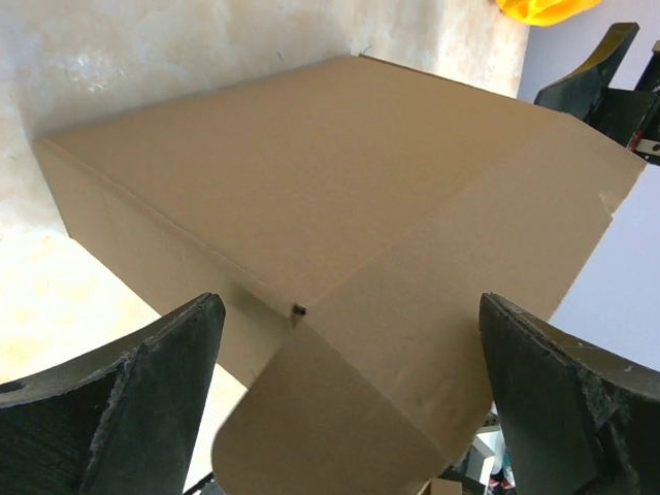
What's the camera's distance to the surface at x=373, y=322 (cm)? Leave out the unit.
13.3
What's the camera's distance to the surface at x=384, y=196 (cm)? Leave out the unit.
18.1
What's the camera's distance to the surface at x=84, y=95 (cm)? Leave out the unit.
24.4
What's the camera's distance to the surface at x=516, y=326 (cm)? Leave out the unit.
11.2
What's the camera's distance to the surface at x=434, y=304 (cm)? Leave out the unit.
14.5
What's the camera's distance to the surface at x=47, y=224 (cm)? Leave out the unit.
25.1
